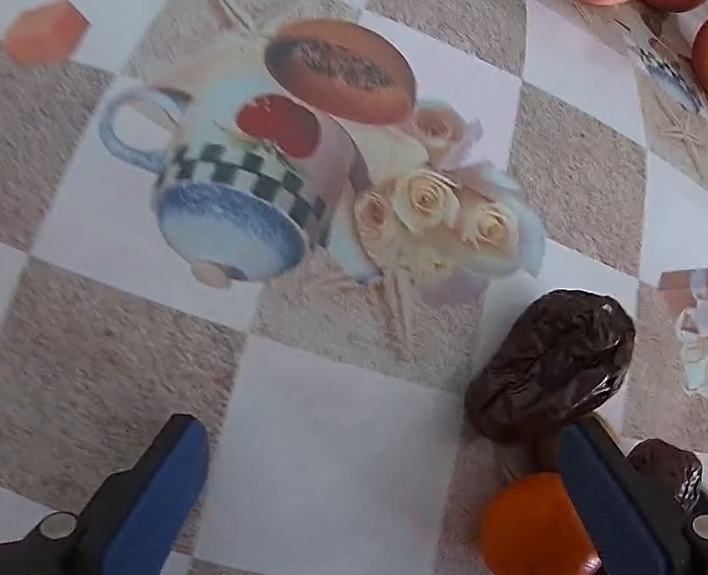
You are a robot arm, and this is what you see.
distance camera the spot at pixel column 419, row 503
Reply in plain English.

Seen from the camera, the spot at pixel column 419, row 503 lies at a depth of 13.5 centimetres.

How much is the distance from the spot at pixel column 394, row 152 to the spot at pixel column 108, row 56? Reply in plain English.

In the real scene, the spot at pixel column 394, row 152 and the spot at pixel column 108, row 56 are separated by 9.9 centimetres, point to point.

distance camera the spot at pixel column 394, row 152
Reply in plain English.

The spot at pixel column 394, row 152 sits 15.9 centimetres from the camera.

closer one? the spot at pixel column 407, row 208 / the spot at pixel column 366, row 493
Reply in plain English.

Between the spot at pixel column 407, row 208 and the spot at pixel column 366, row 493, the lens is nearest to the spot at pixel column 366, row 493.

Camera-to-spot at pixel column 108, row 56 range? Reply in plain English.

The distance between the lens and the spot at pixel column 108, row 56 is 13.9 centimetres.

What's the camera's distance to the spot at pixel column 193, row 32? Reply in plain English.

Along the camera's viewing axis, the spot at pixel column 193, row 32 is 14.9 centimetres out.

